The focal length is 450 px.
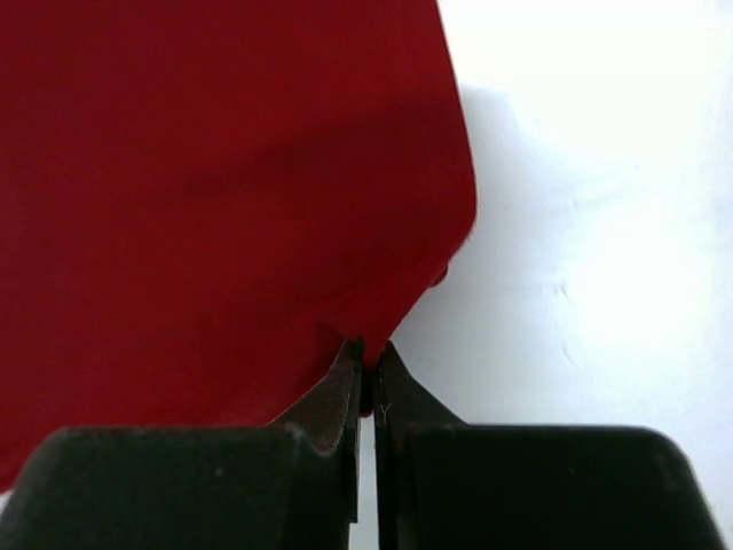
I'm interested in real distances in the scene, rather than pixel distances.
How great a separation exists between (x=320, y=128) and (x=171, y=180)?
0.065 m

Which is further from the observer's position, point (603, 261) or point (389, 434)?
point (603, 261)

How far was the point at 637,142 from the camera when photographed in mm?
153

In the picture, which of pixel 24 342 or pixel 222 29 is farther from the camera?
pixel 24 342

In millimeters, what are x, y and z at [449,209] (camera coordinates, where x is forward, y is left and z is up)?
(173, -32, 26)

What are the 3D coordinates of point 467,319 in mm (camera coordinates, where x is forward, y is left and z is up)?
(185, -42, -18)

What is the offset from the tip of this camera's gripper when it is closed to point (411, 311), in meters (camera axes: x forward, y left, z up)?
(0.040, -0.021, 0.009)

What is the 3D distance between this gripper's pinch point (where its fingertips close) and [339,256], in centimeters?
4.6

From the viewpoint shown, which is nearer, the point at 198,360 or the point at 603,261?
the point at 603,261

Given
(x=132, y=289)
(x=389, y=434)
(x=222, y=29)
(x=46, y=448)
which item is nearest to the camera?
(x=46, y=448)

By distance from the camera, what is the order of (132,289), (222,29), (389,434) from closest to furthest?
(389,434), (222,29), (132,289)

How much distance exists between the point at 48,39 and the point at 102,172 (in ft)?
0.160

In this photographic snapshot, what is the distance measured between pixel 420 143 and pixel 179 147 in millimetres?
94

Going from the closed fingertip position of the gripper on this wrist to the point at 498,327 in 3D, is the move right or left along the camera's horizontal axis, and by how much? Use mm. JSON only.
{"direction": "right", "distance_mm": 57}

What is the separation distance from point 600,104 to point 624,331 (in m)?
0.087

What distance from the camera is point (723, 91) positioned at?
0.468 feet

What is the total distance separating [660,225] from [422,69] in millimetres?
103

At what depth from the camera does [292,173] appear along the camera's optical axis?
6.90 inches

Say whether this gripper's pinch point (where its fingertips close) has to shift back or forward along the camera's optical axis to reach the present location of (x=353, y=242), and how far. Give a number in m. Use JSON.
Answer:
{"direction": "forward", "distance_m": 0.030}

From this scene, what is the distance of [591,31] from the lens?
0.145m

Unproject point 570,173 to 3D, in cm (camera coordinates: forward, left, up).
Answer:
(16.1, -7.4, 3.7)

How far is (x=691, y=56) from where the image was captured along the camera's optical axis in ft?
0.464

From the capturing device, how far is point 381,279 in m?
0.181

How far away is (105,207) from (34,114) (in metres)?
0.042

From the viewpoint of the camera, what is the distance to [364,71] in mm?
158

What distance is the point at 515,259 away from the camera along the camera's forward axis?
0.174 metres

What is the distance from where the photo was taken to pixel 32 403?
20.2 cm
